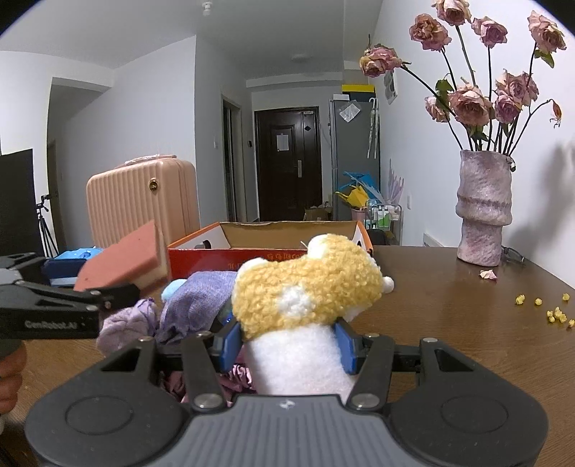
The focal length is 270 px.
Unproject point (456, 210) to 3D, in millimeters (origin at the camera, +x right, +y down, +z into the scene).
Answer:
(370, -108, 499)

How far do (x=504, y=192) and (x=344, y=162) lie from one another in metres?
2.64

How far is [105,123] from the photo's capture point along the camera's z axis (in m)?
2.58

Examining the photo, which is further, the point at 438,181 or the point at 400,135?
the point at 400,135

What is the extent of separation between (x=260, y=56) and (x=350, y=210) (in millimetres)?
2623

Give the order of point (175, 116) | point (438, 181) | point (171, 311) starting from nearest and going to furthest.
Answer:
point (171, 311), point (438, 181), point (175, 116)

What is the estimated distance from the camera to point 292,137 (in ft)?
14.64

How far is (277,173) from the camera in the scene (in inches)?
185.66

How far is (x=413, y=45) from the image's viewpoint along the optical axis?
3.660ft

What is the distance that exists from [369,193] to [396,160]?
521 millimetres

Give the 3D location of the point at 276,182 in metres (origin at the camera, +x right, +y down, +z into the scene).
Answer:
(-0.224, -1.414, 4.770)

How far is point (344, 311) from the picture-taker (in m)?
0.14

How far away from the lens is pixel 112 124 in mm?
2574

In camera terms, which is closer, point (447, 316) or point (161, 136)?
point (447, 316)

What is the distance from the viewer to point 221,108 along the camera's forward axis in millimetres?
3114

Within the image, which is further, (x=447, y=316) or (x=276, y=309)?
(x=447, y=316)

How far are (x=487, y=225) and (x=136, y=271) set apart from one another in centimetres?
58.8

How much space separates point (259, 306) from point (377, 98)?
10.304 feet

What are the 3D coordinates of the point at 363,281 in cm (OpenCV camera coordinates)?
(4.1, 1.2, 14.4)

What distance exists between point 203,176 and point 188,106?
83.9 centimetres

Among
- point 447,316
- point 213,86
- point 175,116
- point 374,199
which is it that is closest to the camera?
point 447,316

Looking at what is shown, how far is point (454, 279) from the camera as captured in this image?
1.347 ft

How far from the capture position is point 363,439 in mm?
43
